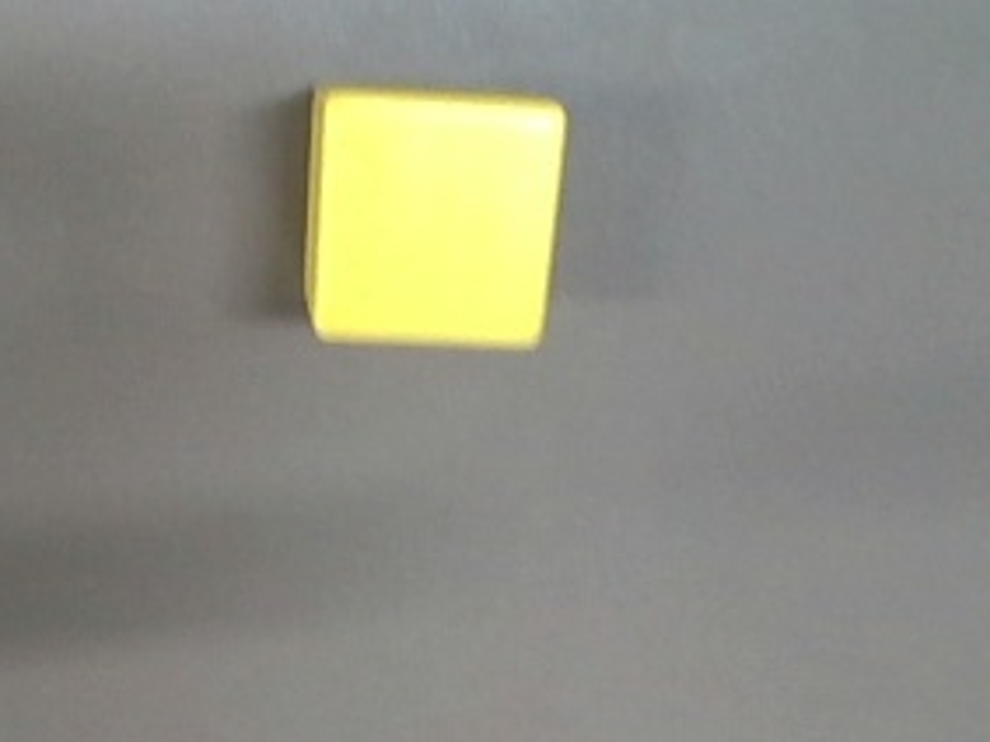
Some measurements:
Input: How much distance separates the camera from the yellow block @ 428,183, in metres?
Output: Depth: 0.275 metres.
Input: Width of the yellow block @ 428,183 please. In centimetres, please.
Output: Around 5.0 centimetres across.
